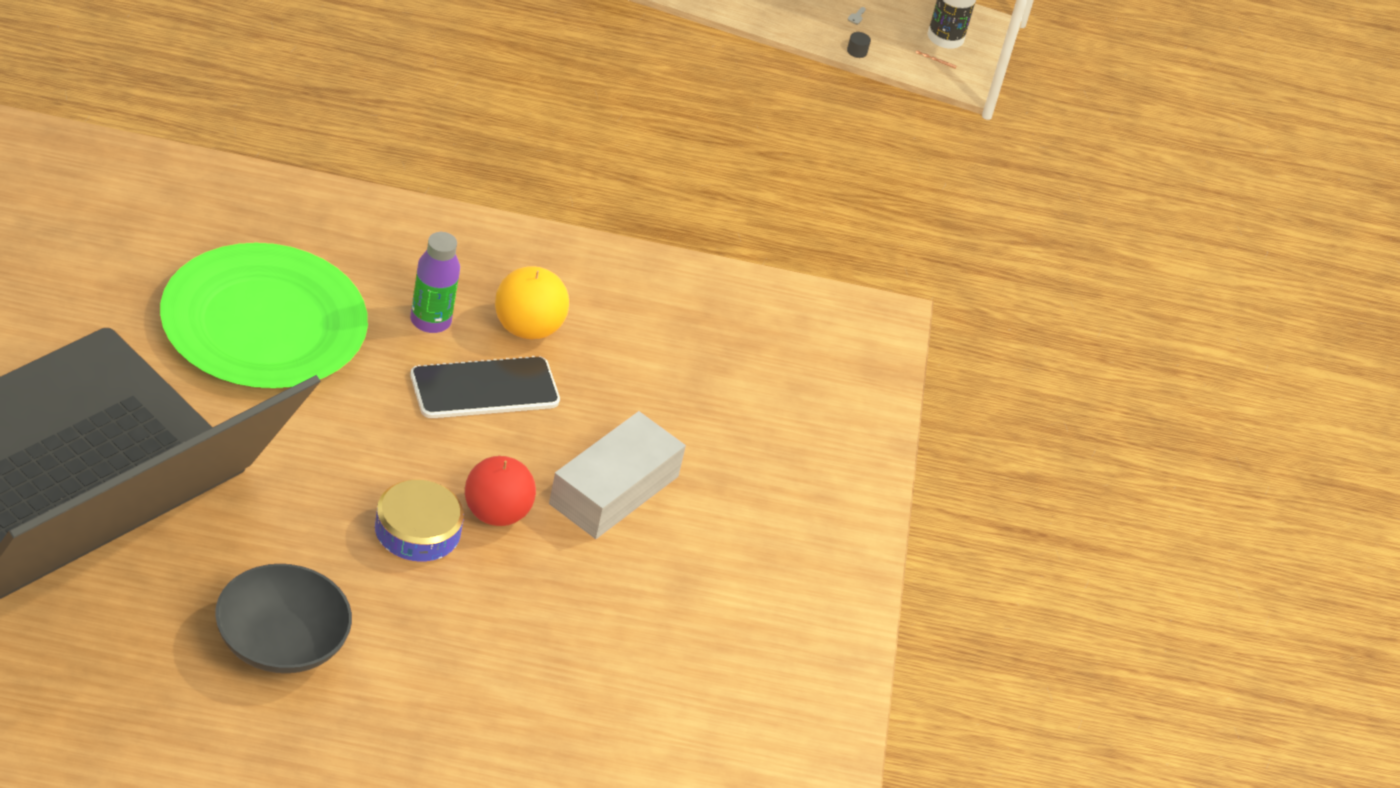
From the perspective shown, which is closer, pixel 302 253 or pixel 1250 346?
pixel 302 253

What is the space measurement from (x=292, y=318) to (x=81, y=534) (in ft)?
1.454

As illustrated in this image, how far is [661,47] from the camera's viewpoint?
4814 mm

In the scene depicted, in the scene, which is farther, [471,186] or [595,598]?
[471,186]

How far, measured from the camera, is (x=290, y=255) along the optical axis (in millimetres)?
3431

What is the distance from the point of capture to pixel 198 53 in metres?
4.630

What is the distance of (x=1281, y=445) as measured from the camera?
4438mm

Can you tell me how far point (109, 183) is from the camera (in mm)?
3481

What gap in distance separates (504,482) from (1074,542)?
1261 millimetres

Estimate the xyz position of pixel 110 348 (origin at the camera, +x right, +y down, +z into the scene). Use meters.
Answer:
(-0.598, -0.046, 3.294)

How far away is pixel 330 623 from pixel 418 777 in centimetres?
18.9

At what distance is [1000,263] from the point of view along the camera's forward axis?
4.603 metres

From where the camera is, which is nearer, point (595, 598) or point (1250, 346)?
point (595, 598)

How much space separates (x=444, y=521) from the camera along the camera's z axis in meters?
3.175

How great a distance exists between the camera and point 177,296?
3361mm

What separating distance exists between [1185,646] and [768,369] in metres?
0.951

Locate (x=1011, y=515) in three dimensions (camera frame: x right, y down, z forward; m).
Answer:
(0.409, 0.159, 4.258)
